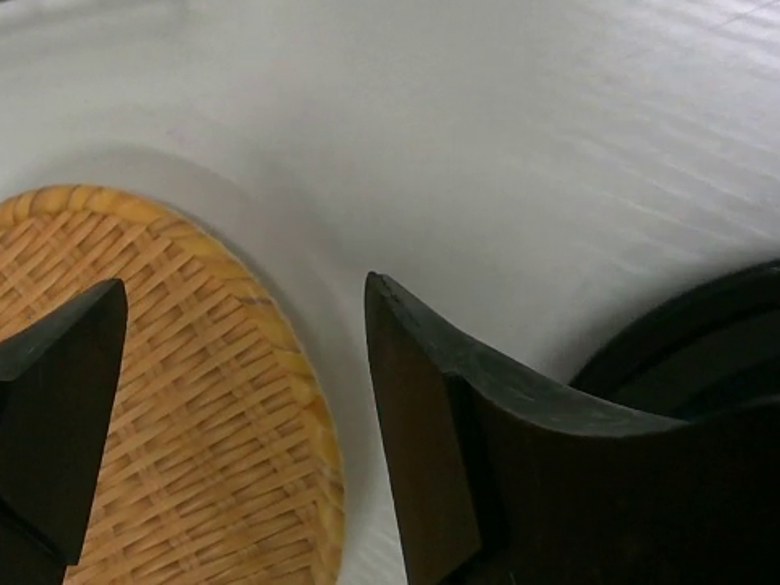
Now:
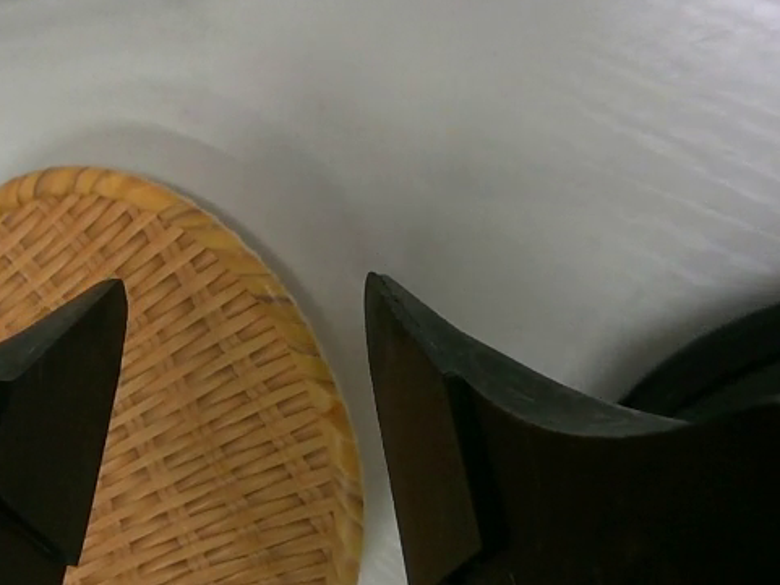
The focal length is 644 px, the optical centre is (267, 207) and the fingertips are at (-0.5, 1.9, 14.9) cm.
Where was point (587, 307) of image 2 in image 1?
[538, 299]
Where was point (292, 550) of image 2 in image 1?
[279, 542]
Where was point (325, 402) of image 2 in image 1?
[306, 396]
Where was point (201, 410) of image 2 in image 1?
[190, 413]
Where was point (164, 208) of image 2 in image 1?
[153, 220]
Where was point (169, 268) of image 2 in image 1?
[158, 277]
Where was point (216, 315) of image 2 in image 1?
[203, 320]
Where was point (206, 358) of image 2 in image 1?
[194, 362]
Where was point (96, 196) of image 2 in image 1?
[88, 212]
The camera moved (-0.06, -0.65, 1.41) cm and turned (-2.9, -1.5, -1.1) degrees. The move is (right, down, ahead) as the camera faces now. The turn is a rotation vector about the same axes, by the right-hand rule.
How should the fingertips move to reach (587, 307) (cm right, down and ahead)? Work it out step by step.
Same point in image 1: (538, 299)
Lens distortion: small
Corrected for the turn = (538, 299) rotated by (2.9, 1.5, 1.1) degrees = (555, 272)
Disparity in y = 272 − 307 = -35 px
Pixels from centre = 272 − 207 = 65 px
Depth = (focal length × move down − pixels from centre × move ahead) ÷ disparity = (644 × (-0.65) − 65 × 1.41) ÷ (-35) = (-418.6 − 91.65) ÷ (-35) = -510.25 ÷ (-35) = 14.6 cm
Right of the camera = (x − centre x) × depth ÷ focal length = (587 − 267) × 14.6 ÷ 644 = 7.3 cm
Down from the camera = (y − centre y) × depth ÷ focal length = (307 − 207) × 14.6 ÷ 644 = 2.3 cm
From the fingertips = (right, down, depth) − fingertips = (7.3, 2.3, 14.6) − (-0.5, 1.9, 14.9) = (7.8, 0.4, -0.3) cm
Would closing now pinch that exact spot? no
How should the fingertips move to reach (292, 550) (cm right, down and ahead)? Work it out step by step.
Same point in image 1: (279, 542)
Lens distortion: small
Corrected for the turn = (279, 542) rotated by (2.9, 1.5, 1.1) degrees = (289, 502)
Disparity in y = 502 − 550 = -48 px
Pixels from centre = 502 − 207 = 295 px
Depth = (focal length × move down − pixels from centre × move ahead) ÷ disparity = (644 × (-0.65) − 295 × 1.41) ÷ (-48) = (-418.6 − 415.95) ÷ (-48) = -834.55 ÷ (-48) = 17.4 cm
Right of the camera = (x − centre x) × depth ÷ focal length = (292 − 267) × 17.4 ÷ 644 = 0.7 cm
Down from the camera = (y − centre y) × depth ÷ focal length = (550 − 207) × 17.4 ÷ 644 = 9.3 cm
From the fingertips = (right, down, depth) − fingertips = (0.7, 9.3, 17.4) − (-0.5, 1.9, 14.9) = (1.2, 7.4, 2.5) cm
Would closing now pinch that exact spot? no
